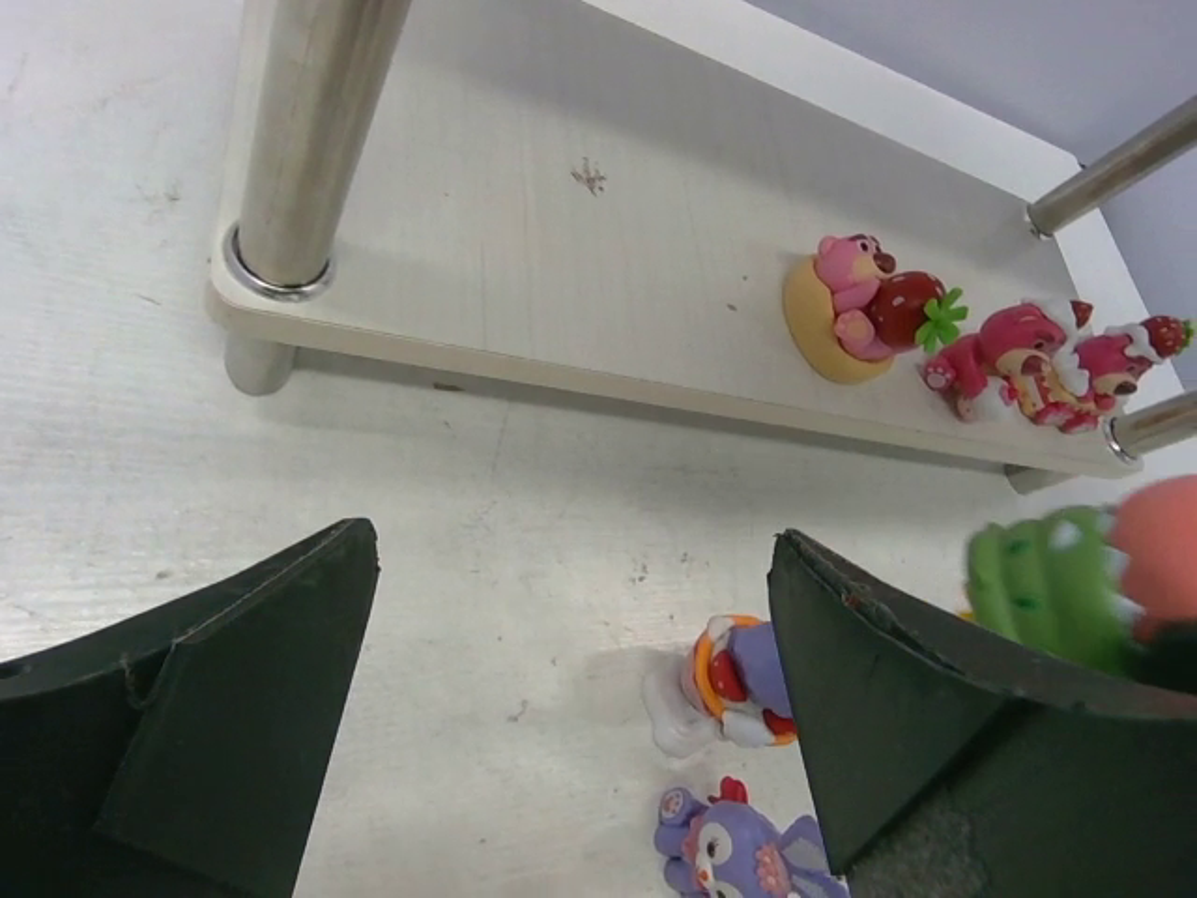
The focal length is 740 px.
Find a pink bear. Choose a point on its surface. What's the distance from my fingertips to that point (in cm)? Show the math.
Where the fingertips would meet: pixel (570, 542), depth ≈ 14.9 cm
Pink bear: pixel (850, 262), depth ≈ 30.7 cm
Ahead = object depth − fingertip depth = 30.7 − 14.9 = 15.8 cm
Right of the fingertips ≈ 11.2 cm
Down from the fingertips ≈ -9.9 cm
Total distance = √(ahead² + right² + down²) = √(15.8² + 11.2² + (-9.9)²) = 21.8 cm
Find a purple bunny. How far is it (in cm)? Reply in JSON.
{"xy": [724, 852], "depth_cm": 23.8}
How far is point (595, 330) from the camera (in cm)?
26.7
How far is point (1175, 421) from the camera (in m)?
0.40
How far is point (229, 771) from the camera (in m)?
0.09
